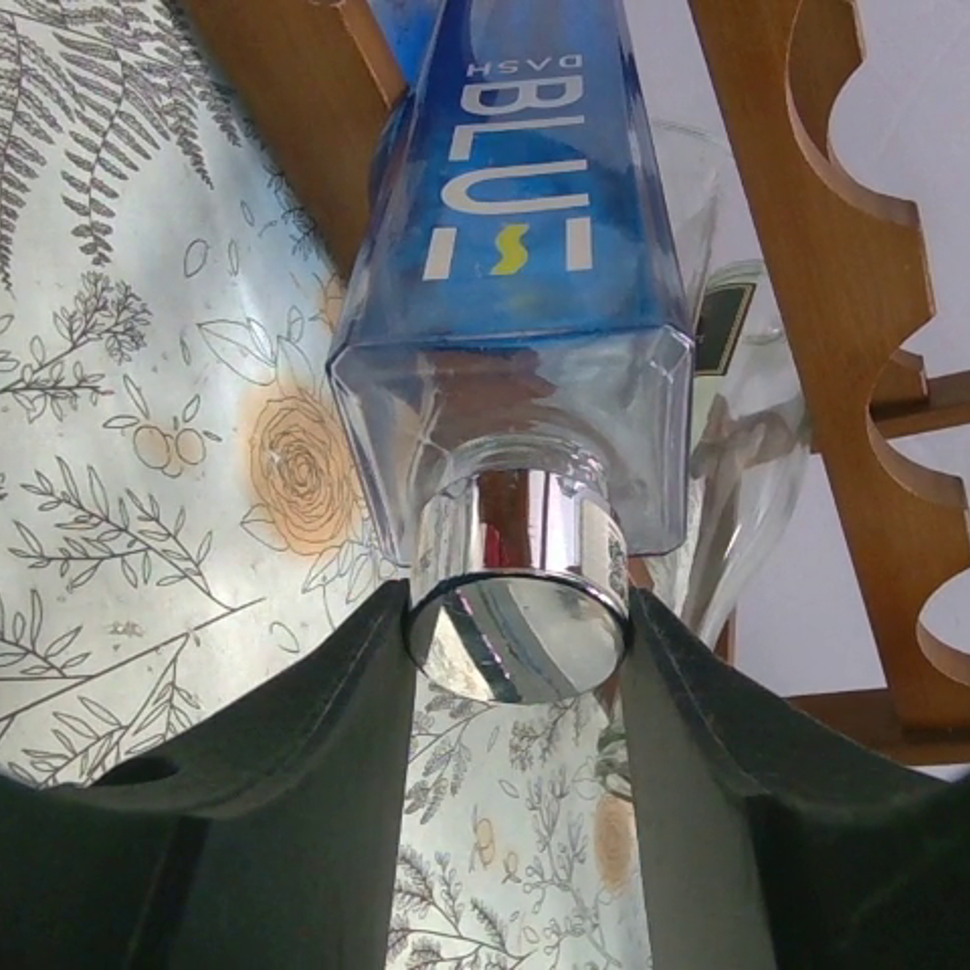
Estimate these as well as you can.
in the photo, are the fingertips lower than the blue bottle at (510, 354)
Yes.
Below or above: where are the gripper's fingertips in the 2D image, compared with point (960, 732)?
The gripper's fingertips appear above point (960, 732) in the 2D image.
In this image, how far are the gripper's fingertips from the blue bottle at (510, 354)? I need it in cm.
About 4.2 cm from the blue bottle at (510, 354).
